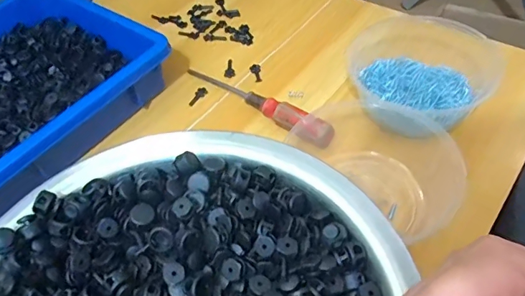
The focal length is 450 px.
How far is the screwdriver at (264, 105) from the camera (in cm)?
48.7
